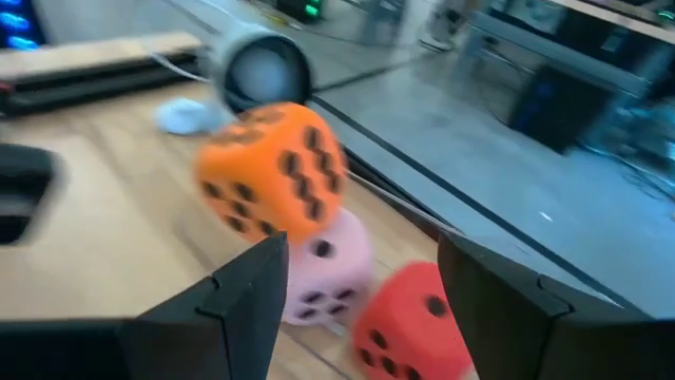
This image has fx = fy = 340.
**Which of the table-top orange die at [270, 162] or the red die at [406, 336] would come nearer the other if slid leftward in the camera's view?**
the red die

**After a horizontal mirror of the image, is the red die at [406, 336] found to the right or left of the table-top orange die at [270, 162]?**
left

